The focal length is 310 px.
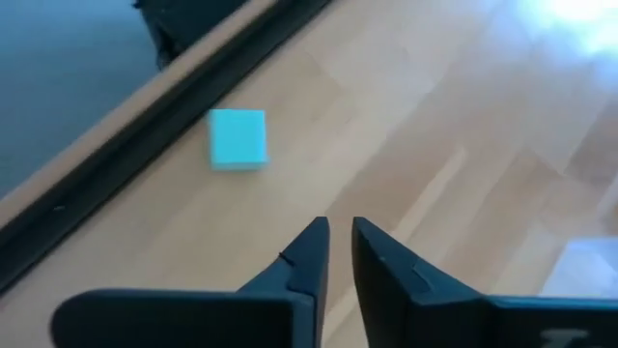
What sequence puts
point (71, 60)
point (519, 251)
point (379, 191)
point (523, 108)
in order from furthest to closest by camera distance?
point (71, 60)
point (523, 108)
point (519, 251)
point (379, 191)

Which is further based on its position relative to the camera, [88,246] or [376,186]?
[376,186]

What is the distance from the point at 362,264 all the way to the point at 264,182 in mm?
127

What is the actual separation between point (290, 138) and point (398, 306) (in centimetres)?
16.1

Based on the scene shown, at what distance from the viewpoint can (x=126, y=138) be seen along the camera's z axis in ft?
0.565

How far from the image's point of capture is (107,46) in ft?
3.096

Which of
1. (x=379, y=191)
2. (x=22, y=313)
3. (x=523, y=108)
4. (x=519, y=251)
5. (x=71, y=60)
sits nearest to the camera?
(x=22, y=313)

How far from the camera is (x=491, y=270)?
0.243 meters

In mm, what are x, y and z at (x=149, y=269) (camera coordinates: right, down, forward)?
(-94, 52, 179)

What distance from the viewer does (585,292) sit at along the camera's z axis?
0.872 ft

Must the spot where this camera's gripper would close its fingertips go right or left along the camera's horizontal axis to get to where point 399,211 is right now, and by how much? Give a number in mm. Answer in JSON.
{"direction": "right", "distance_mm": 53}

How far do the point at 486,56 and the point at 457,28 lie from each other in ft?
0.117

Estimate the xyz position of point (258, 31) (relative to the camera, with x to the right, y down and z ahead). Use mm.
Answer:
(-35, -95, 201)

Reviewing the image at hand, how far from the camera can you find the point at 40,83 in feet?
2.891

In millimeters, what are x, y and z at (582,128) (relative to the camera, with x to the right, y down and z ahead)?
(255, -47, 291)

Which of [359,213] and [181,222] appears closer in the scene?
[181,222]

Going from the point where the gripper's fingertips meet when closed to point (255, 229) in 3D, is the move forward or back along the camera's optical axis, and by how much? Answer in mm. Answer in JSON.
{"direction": "forward", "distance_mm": 88}

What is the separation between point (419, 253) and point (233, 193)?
139 millimetres

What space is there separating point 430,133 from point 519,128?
0.093 meters

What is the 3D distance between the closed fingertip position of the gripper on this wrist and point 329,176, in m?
0.108

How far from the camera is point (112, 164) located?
0.555 ft

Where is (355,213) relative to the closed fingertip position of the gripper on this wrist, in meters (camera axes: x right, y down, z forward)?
(0.020, 0.005, 0.108)

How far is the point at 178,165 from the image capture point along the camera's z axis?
0.190 m

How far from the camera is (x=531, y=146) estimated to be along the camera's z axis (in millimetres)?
270

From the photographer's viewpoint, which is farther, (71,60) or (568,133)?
(71,60)

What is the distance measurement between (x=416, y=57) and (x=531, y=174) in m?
0.142

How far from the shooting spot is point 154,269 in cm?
18.0
